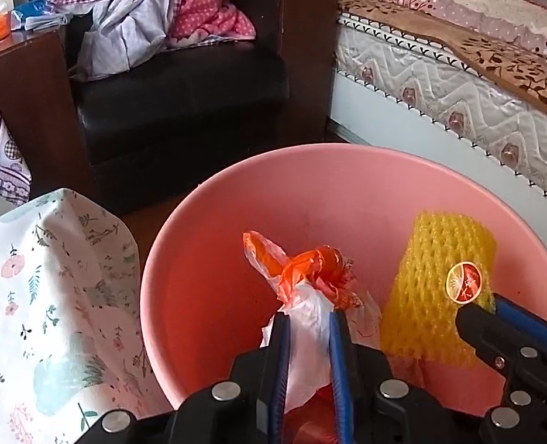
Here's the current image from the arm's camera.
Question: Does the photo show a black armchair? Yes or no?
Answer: yes

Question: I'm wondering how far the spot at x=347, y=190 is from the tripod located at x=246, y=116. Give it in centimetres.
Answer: no tripod visible

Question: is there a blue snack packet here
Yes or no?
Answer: no

